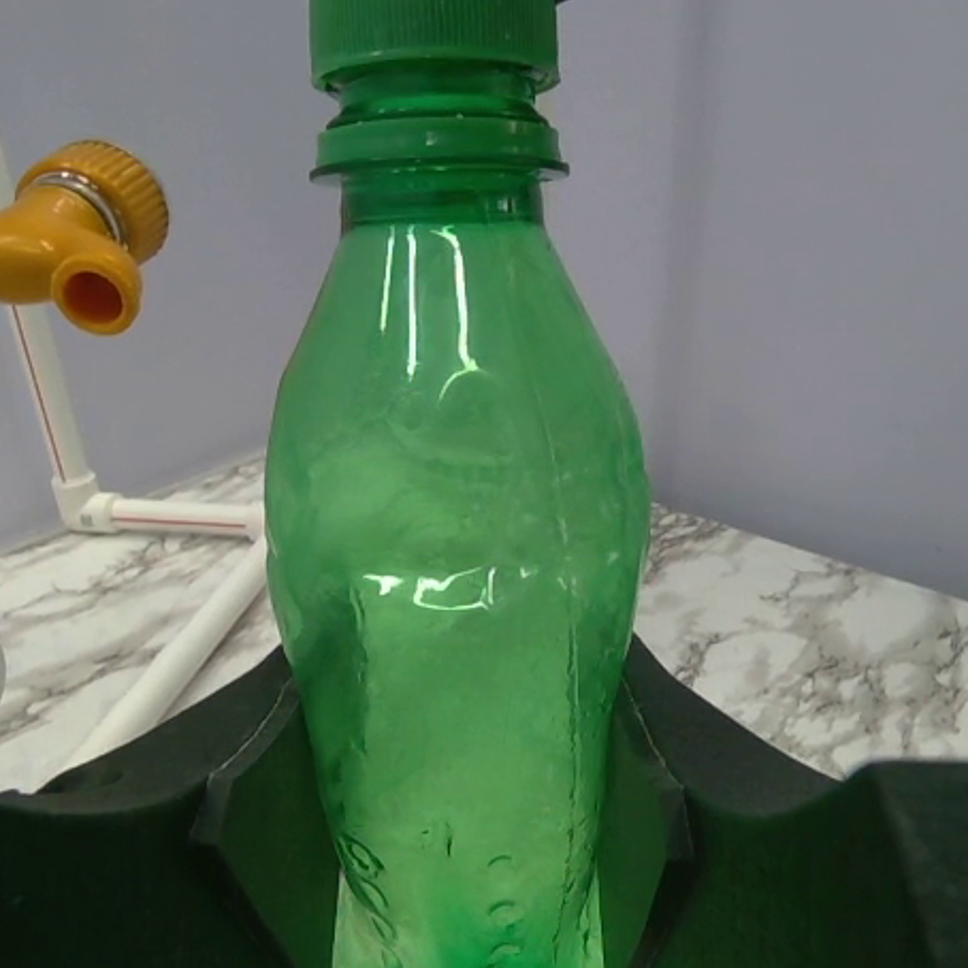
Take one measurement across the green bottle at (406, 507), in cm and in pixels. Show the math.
True size ≈ 4.7 cm
Opposite edges: (267, 507), (647, 507)
Size in the image = 647 − 267 = 380 px
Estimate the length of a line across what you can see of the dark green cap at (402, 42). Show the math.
True size ≈ 2.7 cm
Opposite edges: (312, 42), (555, 42)
Size in the image = 555 − 312 = 243 px
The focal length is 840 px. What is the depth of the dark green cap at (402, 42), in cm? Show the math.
Distance = focal length × true size ÷ size in the image = 840 × 2.7 ÷ 243 = 9.3 cm
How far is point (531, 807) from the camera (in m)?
0.033
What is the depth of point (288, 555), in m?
0.098
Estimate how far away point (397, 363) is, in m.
0.092
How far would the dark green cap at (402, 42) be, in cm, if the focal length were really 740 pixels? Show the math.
Distance = focal length × true size ÷ size in the image = 740 × 2.7 ÷ 243 = 8.2 cm
